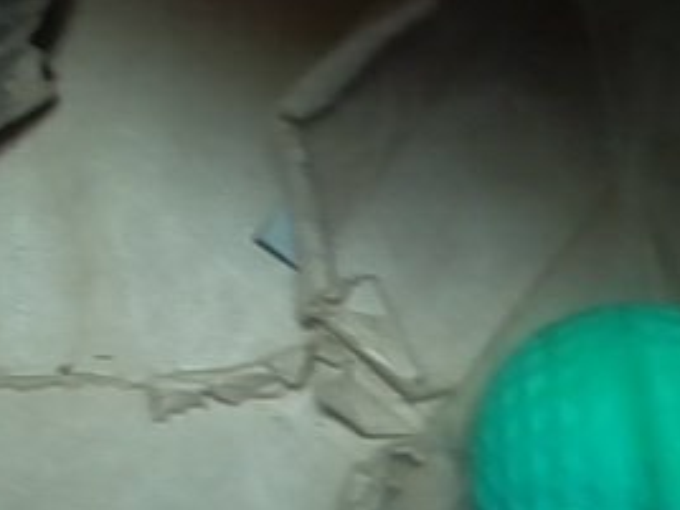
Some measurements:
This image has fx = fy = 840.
The range from the camera to the point at (x=260, y=115) is 0.137m.
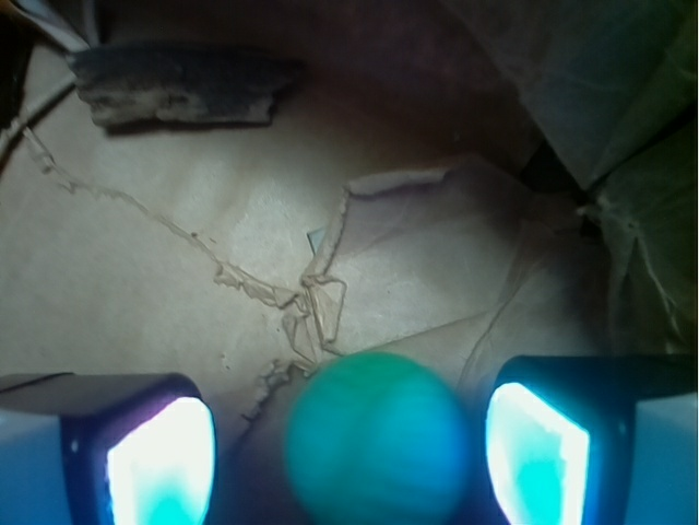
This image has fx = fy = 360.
The range from the camera to the point at (x=318, y=317) is 0.105m.
